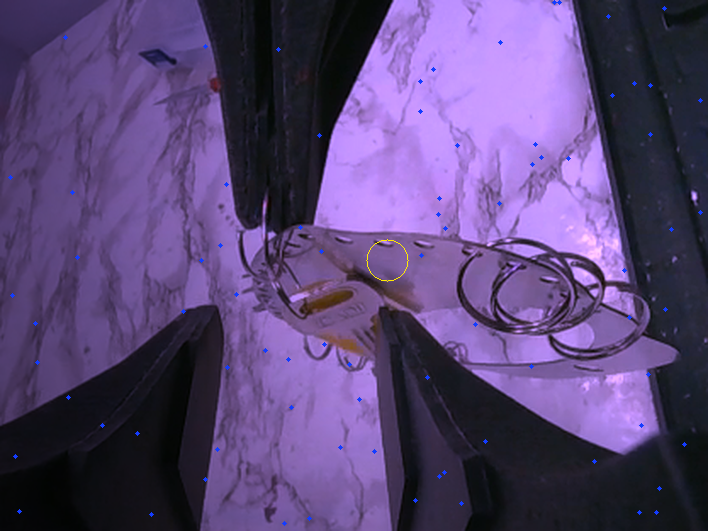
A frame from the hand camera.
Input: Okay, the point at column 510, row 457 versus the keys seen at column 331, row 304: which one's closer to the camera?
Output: The point at column 510, row 457
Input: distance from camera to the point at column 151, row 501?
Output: Around 10.0 centimeters
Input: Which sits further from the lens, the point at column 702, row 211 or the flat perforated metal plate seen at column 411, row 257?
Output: The point at column 702, row 211
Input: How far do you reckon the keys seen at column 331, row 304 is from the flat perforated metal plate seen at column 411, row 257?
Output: Around 2.1 centimeters
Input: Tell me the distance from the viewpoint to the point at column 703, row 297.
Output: Around 28.9 centimeters
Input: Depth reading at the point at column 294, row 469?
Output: Around 37.4 centimeters
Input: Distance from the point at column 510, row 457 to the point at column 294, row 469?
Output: Around 31.9 centimeters
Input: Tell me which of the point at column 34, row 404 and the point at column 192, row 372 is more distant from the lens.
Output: The point at column 34, row 404
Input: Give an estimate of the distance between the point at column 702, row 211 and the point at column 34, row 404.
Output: Around 51.0 centimeters
